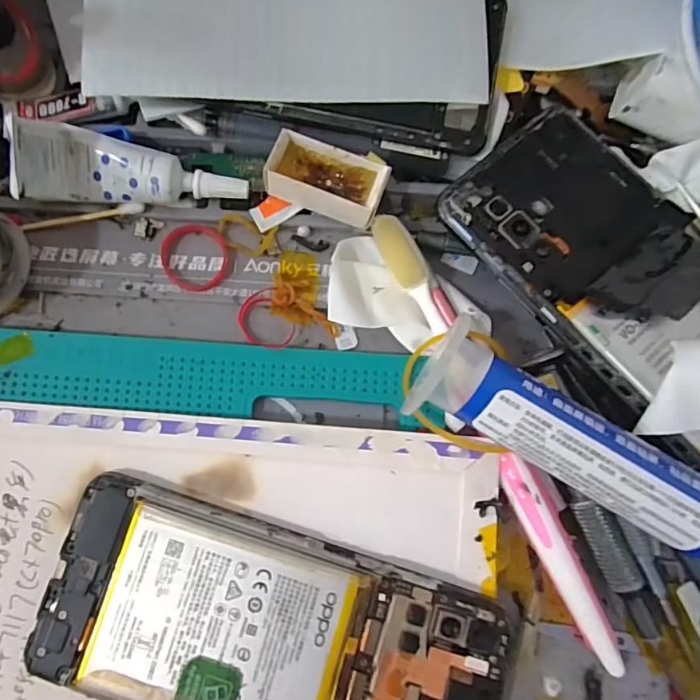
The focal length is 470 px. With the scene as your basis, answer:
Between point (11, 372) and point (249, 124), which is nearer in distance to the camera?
point (11, 372)

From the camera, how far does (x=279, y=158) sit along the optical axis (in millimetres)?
198

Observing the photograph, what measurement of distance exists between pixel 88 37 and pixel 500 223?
179 mm

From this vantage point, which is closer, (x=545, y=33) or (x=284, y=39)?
(x=284, y=39)

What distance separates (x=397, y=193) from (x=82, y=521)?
0.598ft

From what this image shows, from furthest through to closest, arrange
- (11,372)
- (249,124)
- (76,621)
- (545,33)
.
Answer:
(545,33), (249,124), (11,372), (76,621)

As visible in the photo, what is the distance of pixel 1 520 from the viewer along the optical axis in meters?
0.158

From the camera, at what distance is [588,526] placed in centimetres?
18.7

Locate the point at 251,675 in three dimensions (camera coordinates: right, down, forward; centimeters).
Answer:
(-3.4, 11.0, 15.2)

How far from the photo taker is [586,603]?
0.177m

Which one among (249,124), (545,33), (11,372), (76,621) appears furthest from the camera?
(545,33)

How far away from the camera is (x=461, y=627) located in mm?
166

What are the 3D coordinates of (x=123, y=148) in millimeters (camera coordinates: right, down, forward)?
(-94, -82, 186)

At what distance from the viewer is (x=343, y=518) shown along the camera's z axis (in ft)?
0.576

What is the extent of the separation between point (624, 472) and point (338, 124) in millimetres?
166

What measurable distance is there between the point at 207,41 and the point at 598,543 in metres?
0.247

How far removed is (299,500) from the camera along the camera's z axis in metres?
0.173

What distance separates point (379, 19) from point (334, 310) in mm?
124

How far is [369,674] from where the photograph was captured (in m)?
0.160

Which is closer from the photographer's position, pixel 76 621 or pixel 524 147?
pixel 76 621

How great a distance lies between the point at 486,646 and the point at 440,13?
24.6 centimetres

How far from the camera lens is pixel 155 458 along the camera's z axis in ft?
0.562

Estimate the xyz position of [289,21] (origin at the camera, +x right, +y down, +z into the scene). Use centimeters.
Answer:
(-2.8, -13.7, 20.4)
